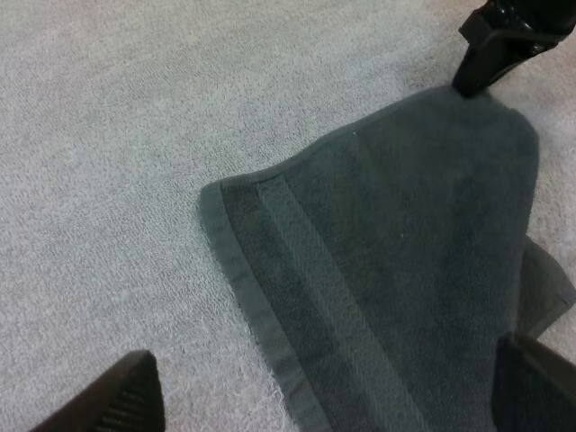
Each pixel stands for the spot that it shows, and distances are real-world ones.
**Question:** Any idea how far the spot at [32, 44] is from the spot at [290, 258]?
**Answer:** 21.8 cm

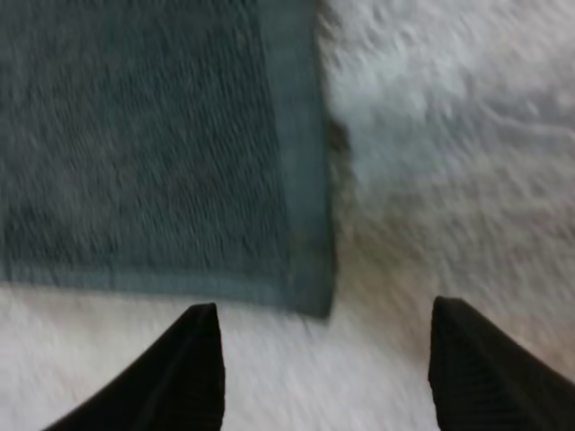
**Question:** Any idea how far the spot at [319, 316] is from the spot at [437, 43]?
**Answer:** 8.0 cm

